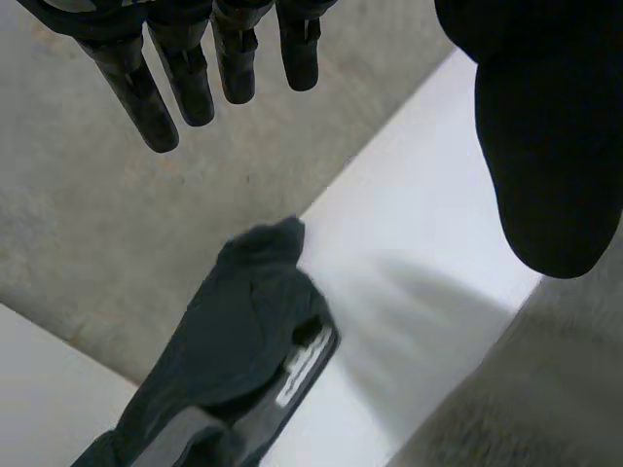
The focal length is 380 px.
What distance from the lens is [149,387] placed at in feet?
1.364

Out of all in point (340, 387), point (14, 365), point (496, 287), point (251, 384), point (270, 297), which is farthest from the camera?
point (14, 365)

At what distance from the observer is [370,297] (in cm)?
30.5

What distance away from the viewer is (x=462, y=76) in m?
0.497

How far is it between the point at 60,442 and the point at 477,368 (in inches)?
19.02

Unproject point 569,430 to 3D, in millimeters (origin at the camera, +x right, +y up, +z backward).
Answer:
(98, -74, -145)

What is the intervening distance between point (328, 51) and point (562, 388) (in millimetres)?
545

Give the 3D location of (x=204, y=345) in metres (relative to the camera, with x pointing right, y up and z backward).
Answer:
(-0.114, -0.116, -0.404)

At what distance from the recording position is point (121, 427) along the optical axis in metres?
0.363

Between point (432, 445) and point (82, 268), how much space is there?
0.542 m

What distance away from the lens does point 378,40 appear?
1.929ft

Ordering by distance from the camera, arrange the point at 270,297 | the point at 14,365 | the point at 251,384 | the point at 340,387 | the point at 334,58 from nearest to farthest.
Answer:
the point at 340,387 < the point at 251,384 < the point at 270,297 < the point at 14,365 < the point at 334,58

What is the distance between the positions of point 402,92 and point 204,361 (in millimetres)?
498

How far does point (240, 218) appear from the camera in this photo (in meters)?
0.594

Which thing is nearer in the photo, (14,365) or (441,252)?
(441,252)

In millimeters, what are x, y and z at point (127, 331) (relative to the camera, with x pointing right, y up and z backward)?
(-286, -146, -587)

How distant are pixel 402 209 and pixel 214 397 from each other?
23.5 centimetres

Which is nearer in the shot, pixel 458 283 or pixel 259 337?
pixel 458 283

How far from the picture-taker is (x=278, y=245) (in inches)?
19.55

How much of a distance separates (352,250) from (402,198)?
71 millimetres

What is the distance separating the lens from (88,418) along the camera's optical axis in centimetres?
49.1

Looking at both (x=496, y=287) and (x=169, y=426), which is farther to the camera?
(x=169, y=426)

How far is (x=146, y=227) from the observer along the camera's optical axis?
1.841 feet
